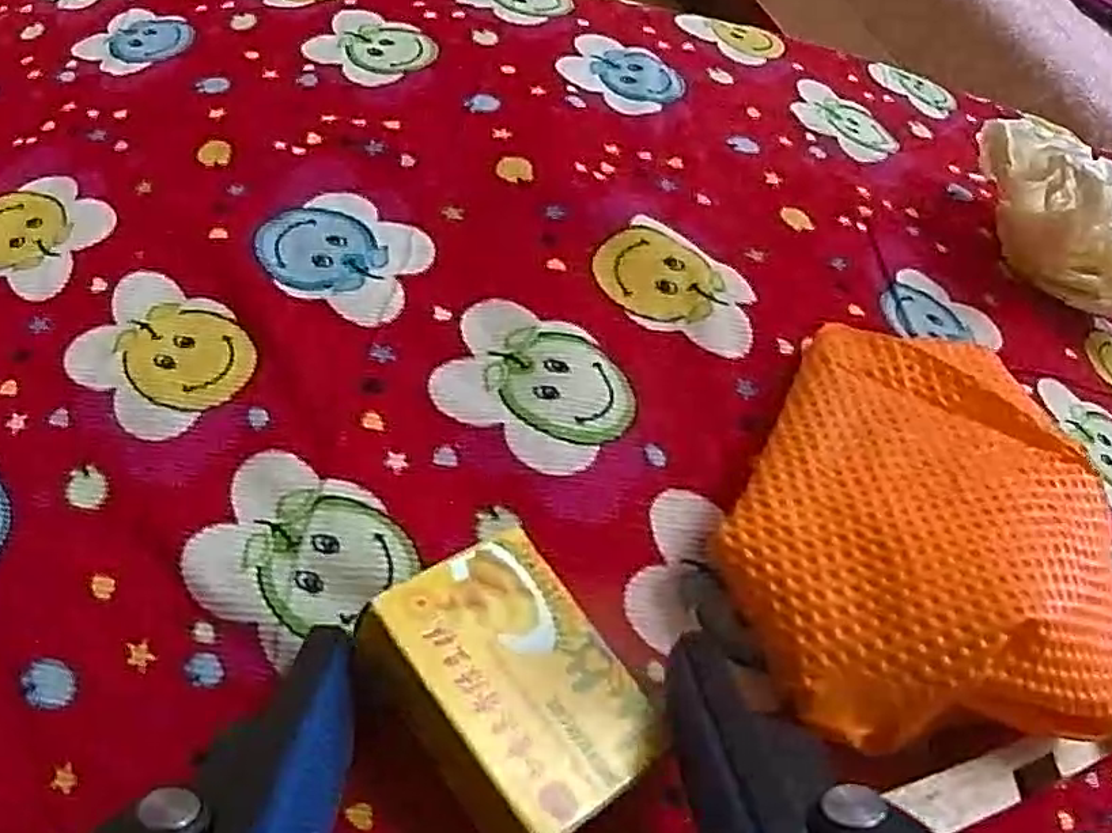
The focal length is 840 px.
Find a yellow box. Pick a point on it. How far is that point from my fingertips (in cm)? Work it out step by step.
Where the fingertips would meet: at (520, 653), depth ≈ 13.1 cm
Yellow box: at (481, 650), depth ≈ 10.8 cm
Ahead = object depth - fingertip depth = 10.8 - 13.1 = -2.3 cm
Right of the fingertips ≈ -0.5 cm
Down from the fingertips ≈ -0.6 cm
Distance = √(ahead² + right² + down²) = √((-2.3)² + (-0.5)² + (-0.6)²) = 2.4 cm
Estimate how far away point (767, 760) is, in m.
0.085
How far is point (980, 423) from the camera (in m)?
0.140
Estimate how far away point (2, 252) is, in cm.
16.0
